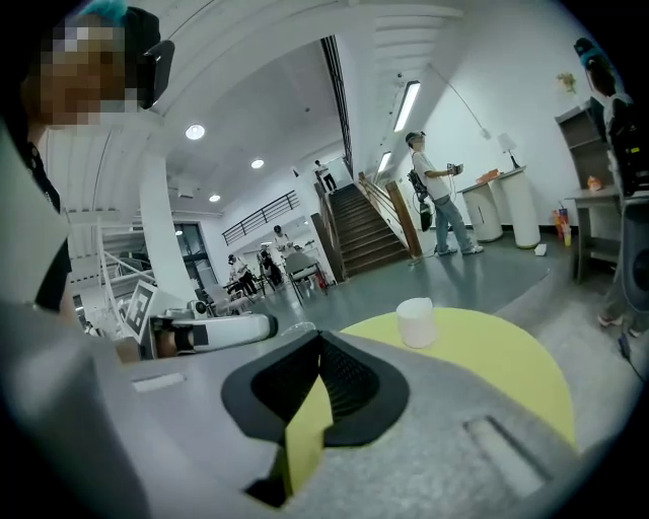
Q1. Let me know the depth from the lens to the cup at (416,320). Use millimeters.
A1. 279 mm, roughly.

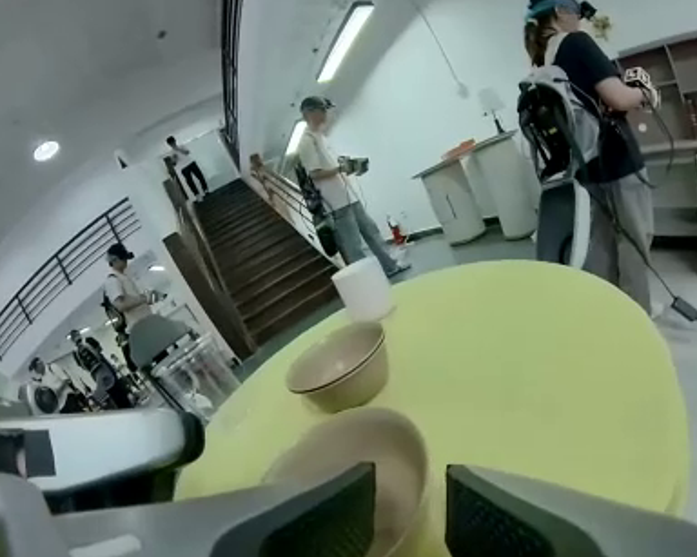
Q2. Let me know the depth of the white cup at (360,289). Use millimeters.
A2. 448 mm, roughly.

